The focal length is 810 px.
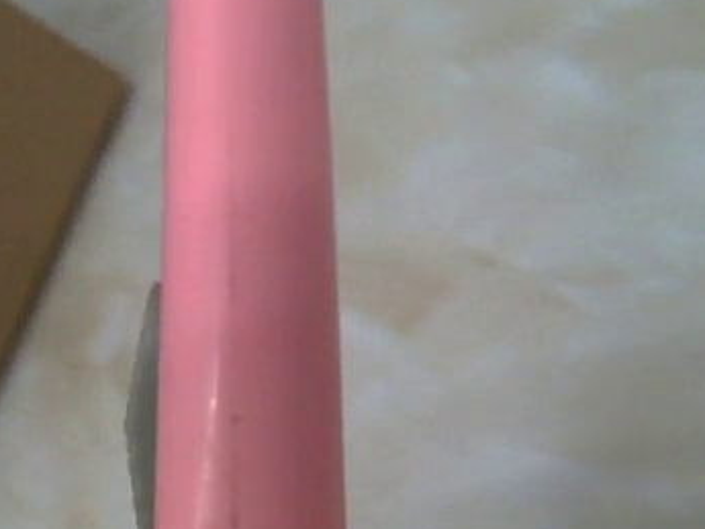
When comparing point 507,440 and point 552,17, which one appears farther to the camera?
point 552,17

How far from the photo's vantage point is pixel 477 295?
21.4 cm

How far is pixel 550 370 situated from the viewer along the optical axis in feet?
0.659

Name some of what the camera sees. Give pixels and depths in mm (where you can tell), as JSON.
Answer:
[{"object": "pink-handled cutter", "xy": [246, 276], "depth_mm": 55}, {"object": "thin grey blade", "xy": [142, 421]}]

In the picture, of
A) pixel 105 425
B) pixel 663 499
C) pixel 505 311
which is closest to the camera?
pixel 663 499

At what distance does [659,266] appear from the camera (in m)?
0.198

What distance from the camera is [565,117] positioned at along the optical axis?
0.714 ft

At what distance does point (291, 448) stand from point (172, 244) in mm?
17

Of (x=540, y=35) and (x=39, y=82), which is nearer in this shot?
(x=540, y=35)

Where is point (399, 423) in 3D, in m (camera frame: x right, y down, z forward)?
(0.012, 0.042, 0.213)

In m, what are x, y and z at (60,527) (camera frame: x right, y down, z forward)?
(-0.096, 0.087, 0.250)

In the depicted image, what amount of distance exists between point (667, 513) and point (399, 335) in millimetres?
76

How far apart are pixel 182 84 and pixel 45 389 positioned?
0.777 ft

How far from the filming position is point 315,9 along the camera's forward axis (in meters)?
0.064

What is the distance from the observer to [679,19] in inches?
8.36

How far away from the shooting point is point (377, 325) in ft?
0.732

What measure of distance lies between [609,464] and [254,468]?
0.512ft

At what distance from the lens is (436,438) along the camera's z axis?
0.208 m
